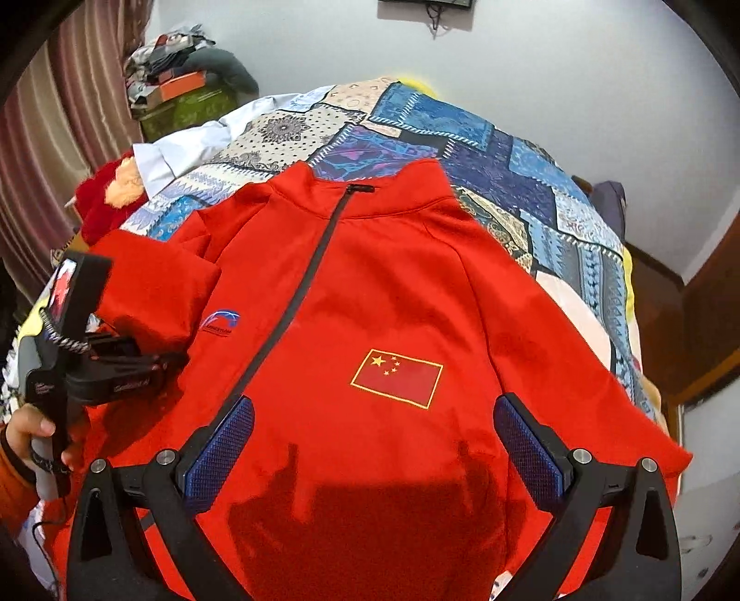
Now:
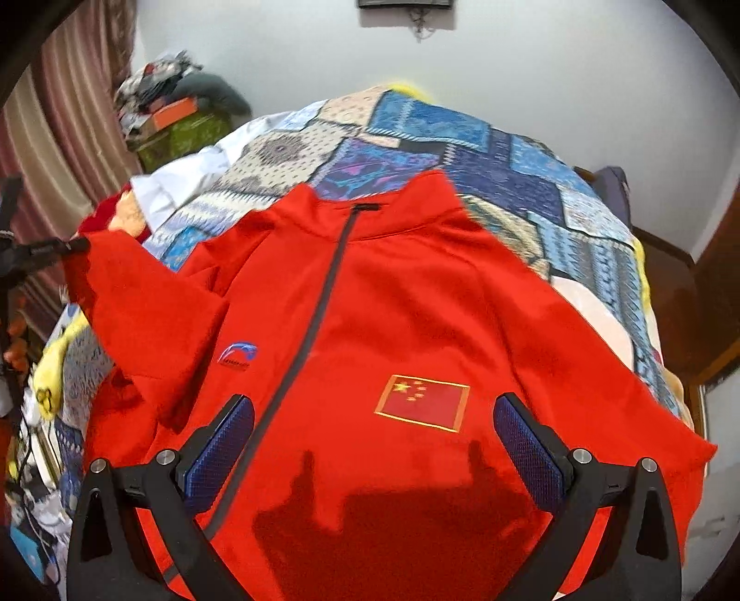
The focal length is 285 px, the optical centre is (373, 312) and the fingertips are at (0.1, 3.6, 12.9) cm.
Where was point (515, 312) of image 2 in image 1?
[496, 300]
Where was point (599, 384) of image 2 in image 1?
[575, 378]
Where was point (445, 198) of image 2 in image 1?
[437, 186]
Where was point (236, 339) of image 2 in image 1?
[220, 306]
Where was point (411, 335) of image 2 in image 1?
[391, 312]
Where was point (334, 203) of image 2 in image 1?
[329, 182]
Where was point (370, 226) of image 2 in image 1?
[362, 207]
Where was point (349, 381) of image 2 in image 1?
[327, 352]
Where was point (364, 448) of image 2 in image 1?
[336, 419]
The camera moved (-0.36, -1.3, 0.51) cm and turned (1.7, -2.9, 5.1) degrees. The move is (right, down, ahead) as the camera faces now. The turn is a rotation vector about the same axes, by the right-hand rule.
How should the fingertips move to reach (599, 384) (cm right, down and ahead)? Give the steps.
Same point in image 1: (575, 378)
Lens distortion: too large to triangulate
Depth ≈ 17.2 cm
Right of the camera ≈ 18.5 cm
Down from the camera ≈ 5.9 cm
From the fingertips = (right, down, depth) − fingertips = (18.5, 5.9, 17.2) − (0.1, 3.6, 12.9) = (18.4, 2.3, 4.3) cm
Between the fingers? no
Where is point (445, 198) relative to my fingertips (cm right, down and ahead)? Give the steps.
Same point in image 1: (437, 186)
Lens distortion: small
With the camera's turn undone = (437, 186) rotated by (-1.7, 2.9, -5.1) degrees = (440, 189)
Shift in y = 189 − 198 = -9 px, too small to triangulate
Depth ≈ 25.8 cm
Right of the camera ≈ 7.1 cm
Down from the camera ≈ -11.2 cm
From the fingertips = (right, down, depth) − fingertips = (7.1, -11.2, 25.8) − (0.1, 3.6, 12.9) = (7.0, -14.8, 12.9) cm
Between the fingers? no
